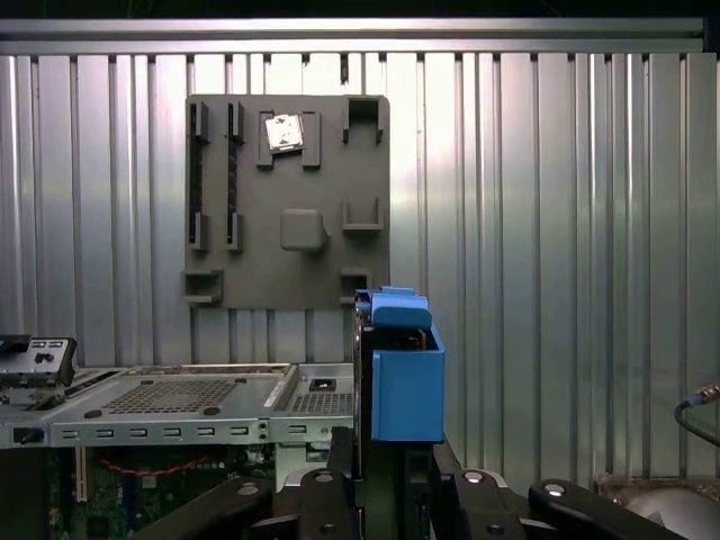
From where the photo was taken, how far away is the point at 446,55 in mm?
463

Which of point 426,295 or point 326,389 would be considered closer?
point 326,389

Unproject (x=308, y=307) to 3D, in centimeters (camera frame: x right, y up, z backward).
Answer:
(-5.2, -3.2, -45.7)

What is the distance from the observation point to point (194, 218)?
432 mm

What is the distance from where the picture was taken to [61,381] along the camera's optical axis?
33.0 centimetres

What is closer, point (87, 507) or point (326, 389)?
point (326, 389)

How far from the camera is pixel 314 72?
46.1cm

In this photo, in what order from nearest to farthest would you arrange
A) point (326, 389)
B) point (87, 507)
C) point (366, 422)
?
point (366, 422), point (326, 389), point (87, 507)

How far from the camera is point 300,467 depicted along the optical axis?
0.304 metres

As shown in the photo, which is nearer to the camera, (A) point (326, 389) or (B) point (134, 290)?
(A) point (326, 389)

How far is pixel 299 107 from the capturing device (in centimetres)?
45.0

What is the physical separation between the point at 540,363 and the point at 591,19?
14.42 inches

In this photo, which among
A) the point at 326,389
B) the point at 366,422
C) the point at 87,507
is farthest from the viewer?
the point at 87,507

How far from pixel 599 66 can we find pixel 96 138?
53.2cm

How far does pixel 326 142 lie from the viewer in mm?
453

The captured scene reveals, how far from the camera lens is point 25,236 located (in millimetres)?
455

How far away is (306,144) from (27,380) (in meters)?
0.309

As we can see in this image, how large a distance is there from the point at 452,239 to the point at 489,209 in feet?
0.163

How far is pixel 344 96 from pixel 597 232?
29.9 centimetres

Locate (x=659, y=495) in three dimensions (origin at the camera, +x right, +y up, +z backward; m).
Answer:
(0.311, -0.228, -0.456)

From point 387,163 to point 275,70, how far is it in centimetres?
15.3

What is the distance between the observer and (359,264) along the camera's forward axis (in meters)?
0.457

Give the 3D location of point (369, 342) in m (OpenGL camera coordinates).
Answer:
(0.003, -0.019, -0.124)
